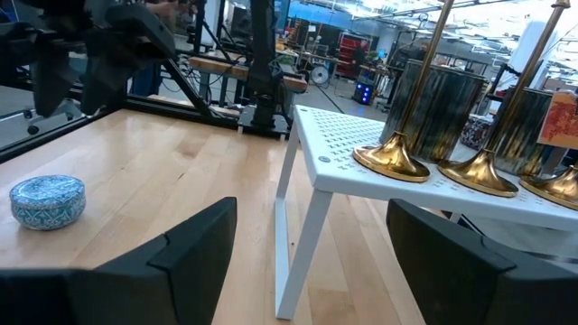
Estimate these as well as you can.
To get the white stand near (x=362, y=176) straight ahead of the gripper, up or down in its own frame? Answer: down
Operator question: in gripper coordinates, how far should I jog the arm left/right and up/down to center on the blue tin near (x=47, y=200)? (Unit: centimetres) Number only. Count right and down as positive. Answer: -25.2, 8.3
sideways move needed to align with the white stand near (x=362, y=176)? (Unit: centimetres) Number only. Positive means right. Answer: 4.4
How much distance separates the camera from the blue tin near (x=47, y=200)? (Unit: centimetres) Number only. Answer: 29.0
